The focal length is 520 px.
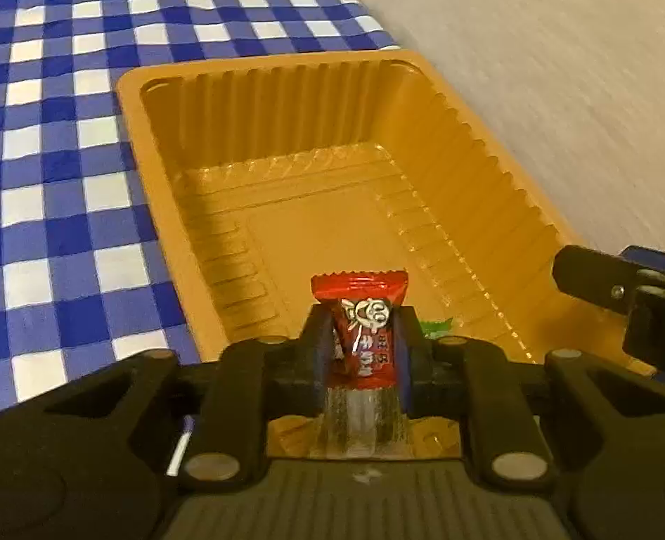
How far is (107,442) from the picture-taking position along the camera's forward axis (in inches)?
2.64

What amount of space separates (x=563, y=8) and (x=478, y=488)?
36.4cm

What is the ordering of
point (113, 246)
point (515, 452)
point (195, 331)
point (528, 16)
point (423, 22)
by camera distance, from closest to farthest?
point (515, 452) < point (195, 331) < point (113, 246) < point (528, 16) < point (423, 22)

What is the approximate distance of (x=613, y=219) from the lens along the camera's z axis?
337mm

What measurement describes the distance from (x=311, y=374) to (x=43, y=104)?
0.327 metres

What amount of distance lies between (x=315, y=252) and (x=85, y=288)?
0.440 ft

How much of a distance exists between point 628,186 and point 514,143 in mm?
109

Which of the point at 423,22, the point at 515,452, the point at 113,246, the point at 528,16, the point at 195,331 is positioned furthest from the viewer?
the point at 423,22

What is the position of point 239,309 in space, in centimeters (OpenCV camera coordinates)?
(-4.9, 2.1, 27.7)

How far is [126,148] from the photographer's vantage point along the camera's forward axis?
0.319 m

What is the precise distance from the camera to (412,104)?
34.9cm

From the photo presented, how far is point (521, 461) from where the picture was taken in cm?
6.4

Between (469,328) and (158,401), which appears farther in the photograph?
(469,328)

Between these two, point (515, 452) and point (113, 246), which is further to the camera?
point (113, 246)

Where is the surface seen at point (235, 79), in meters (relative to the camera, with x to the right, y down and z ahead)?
(-0.058, -0.111, 0.292)

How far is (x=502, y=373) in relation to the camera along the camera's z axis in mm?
89

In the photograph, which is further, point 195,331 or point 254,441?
point 195,331

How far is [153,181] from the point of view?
0.746ft

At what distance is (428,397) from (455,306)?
0.221 meters

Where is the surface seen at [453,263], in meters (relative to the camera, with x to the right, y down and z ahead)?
(0.077, -0.004, 0.330)

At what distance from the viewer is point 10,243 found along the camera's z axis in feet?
0.845

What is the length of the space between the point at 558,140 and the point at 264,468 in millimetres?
365

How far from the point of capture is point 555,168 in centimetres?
37.1
